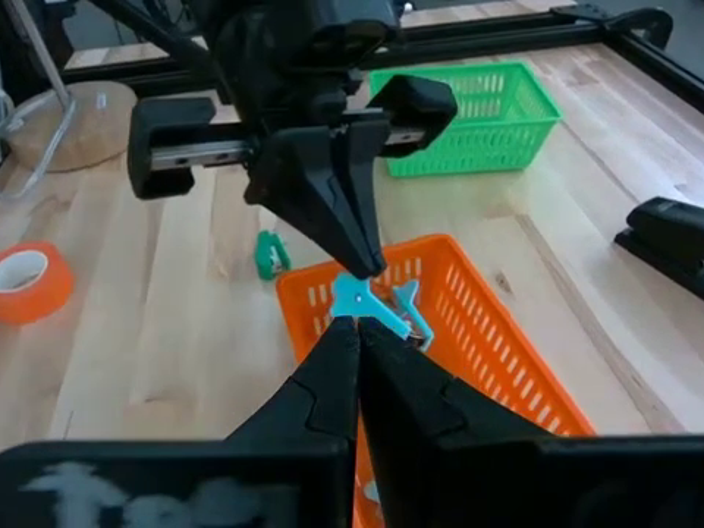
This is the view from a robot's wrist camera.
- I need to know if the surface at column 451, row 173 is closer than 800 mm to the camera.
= yep
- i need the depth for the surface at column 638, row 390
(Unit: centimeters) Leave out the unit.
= 28.9
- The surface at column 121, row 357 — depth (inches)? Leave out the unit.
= 12.2
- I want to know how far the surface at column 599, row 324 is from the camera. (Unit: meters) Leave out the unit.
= 0.321
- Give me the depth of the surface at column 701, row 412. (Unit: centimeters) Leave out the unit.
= 27.8
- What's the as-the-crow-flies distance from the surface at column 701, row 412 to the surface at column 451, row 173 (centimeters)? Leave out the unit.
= 25.3
